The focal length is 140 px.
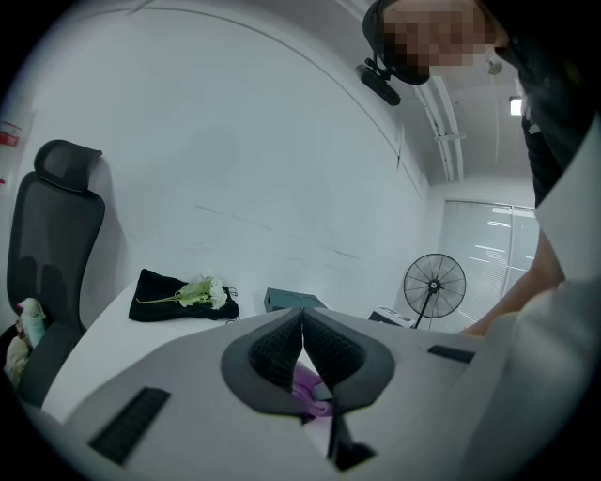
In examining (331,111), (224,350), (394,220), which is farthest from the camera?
(394,220)

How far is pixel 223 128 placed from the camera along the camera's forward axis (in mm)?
444

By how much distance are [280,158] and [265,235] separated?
14.07 inches

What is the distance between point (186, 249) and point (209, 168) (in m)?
0.322

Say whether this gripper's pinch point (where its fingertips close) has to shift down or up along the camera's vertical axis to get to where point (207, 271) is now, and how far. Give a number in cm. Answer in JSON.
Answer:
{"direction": "down", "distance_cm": 7.0}

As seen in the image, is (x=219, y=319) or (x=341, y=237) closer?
(x=219, y=319)

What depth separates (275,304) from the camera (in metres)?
0.466

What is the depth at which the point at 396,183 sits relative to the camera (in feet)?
3.810

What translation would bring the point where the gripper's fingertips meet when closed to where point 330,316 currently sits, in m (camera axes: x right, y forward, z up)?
(0.013, -0.017, -0.001)

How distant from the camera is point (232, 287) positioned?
56.2 centimetres

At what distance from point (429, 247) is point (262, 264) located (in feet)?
7.851

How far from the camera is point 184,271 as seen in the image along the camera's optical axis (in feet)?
1.494

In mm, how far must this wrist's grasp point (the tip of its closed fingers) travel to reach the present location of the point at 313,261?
654

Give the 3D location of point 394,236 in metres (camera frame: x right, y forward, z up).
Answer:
(0.930, 1.242, 0.040)

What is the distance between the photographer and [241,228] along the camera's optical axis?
1.813 ft

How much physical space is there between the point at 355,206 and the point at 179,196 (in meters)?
0.927

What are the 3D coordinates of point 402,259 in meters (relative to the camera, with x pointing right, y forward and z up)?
(1.197, 1.444, -0.228)

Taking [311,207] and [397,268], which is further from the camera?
[397,268]

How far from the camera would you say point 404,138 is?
1.220m

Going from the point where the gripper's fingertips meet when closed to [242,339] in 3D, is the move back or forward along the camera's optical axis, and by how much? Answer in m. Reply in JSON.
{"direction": "back", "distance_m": 0.046}

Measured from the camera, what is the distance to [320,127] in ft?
2.187

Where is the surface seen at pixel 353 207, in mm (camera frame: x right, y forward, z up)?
(344, 870, 215)

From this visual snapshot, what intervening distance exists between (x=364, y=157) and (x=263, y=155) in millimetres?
736

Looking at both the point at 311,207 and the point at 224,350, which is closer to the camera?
the point at 224,350

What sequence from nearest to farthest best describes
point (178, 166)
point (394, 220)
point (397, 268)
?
point (178, 166) < point (394, 220) < point (397, 268)

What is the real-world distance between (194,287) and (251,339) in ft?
1.450

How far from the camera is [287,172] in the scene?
0.617 meters
